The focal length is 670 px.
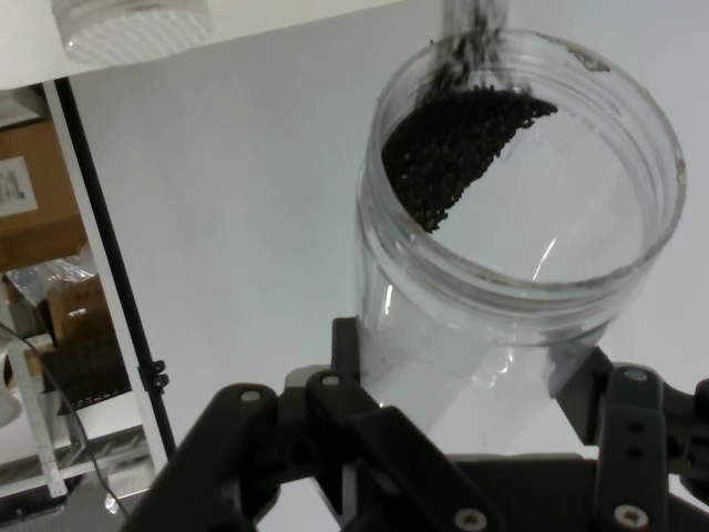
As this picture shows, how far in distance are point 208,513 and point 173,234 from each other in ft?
3.22

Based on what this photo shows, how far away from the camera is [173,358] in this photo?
1059 millimetres

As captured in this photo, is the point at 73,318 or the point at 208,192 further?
the point at 73,318

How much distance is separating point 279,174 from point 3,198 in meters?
0.55

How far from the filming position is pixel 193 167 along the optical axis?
1035mm

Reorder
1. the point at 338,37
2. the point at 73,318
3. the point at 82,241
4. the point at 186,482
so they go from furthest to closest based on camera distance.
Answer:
the point at 73,318, the point at 82,241, the point at 338,37, the point at 186,482

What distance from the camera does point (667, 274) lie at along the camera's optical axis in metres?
0.98

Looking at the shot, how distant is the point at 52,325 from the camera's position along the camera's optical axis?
177.5cm

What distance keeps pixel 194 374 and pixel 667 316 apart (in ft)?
2.36

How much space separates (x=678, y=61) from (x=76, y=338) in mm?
1521

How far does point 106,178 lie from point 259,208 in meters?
0.24

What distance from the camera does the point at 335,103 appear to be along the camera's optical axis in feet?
3.37

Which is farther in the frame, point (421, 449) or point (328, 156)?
point (328, 156)

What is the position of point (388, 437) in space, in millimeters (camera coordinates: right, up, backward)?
(6, -29, -112)

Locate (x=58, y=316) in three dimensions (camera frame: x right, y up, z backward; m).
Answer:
(-0.774, -0.134, -1.763)

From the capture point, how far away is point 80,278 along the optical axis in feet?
4.51

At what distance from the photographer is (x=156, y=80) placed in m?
1.03

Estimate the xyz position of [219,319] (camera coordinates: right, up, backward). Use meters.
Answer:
(-0.212, -0.086, -1.053)

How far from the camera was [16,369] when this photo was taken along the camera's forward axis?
2.27m

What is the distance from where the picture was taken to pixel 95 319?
177.5cm

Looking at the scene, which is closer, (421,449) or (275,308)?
(421,449)

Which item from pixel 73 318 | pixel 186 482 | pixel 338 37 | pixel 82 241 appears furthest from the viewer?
pixel 73 318

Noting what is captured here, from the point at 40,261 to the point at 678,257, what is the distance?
1073mm
